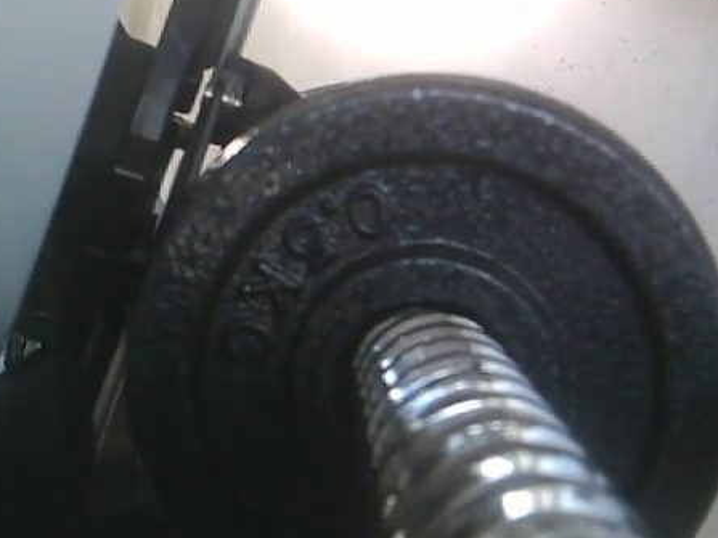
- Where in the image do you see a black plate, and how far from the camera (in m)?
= x=582, y=246, 0.094 m
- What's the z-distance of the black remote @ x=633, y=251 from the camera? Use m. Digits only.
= Not in frame
